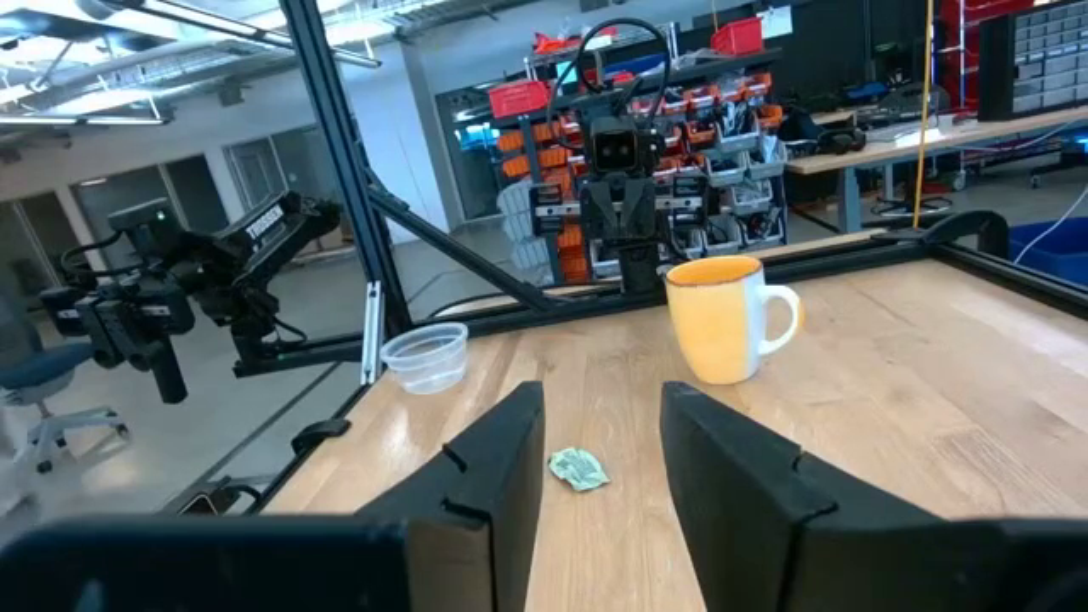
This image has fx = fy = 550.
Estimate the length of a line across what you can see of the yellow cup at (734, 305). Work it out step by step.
Physical size ≈ 11.2 cm
Opposite edges: (722, 257), (752, 374)
Apparent size = sqrt((752 - 722)^2 + (374 - 257)^2) = 121 px
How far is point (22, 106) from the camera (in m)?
4.755
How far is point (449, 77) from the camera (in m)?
5.385
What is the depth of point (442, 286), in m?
4.256
